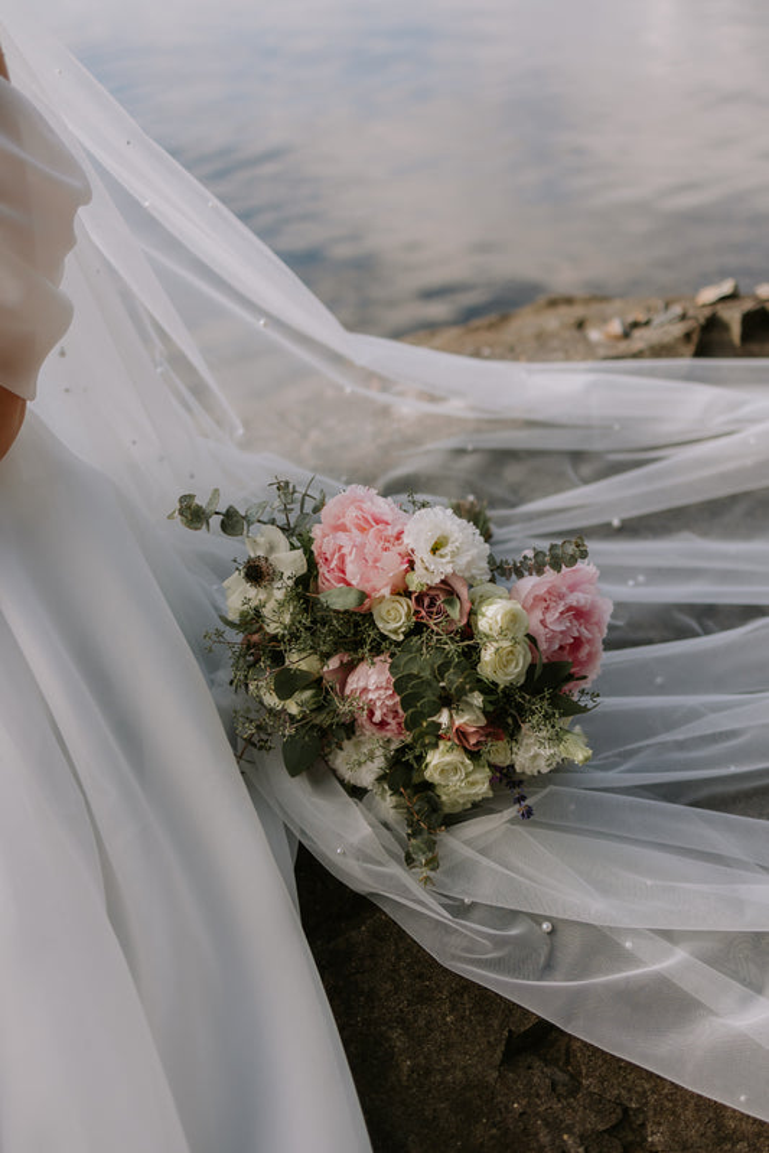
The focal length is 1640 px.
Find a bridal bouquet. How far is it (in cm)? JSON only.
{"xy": [406, 650], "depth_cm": 137.4}
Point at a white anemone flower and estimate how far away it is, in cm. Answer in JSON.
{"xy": [269, 577], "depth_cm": 142.2}
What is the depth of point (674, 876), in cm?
135.9
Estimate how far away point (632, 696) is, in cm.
160.6
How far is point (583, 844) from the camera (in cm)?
139.4
